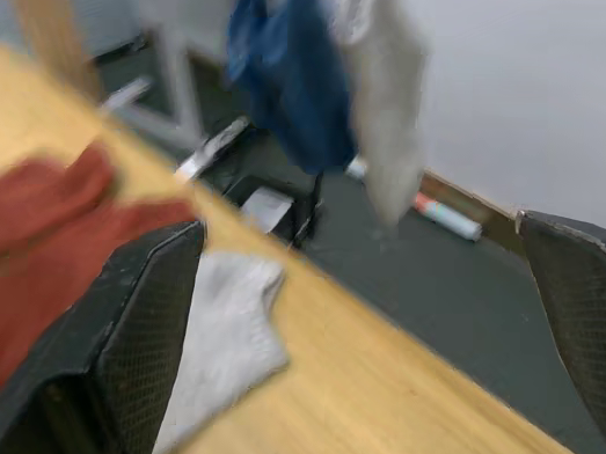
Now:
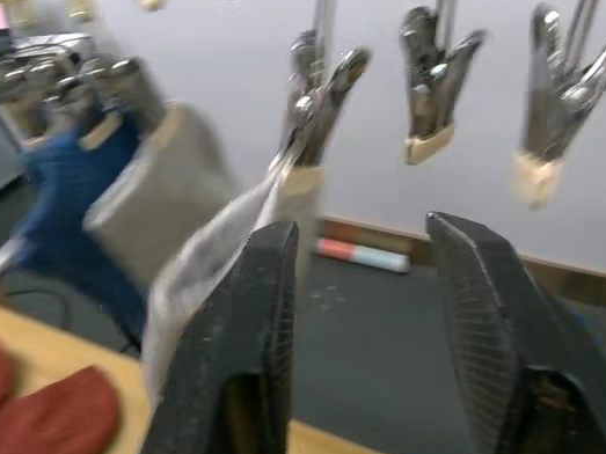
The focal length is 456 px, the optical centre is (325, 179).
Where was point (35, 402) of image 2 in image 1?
[127, 215]
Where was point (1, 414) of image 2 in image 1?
[95, 215]
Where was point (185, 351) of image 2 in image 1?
on the gripper
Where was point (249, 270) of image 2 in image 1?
on the gripper
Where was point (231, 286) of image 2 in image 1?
on the gripper
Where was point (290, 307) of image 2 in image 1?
on the gripper
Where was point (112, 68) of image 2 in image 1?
out of view
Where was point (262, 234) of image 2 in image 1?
on the gripper
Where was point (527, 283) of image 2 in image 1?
on the gripper
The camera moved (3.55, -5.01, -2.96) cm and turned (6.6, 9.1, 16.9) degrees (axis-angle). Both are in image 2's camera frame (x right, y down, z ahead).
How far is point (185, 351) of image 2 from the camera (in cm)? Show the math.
Same point in image 1: it moves with the camera, so can't triangulate
Estimated depth ~ 6.3 cm
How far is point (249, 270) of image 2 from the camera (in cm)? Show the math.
Same point in image 1: it moves with the camera, so can't triangulate
Estimated depth ~ 7.5 cm
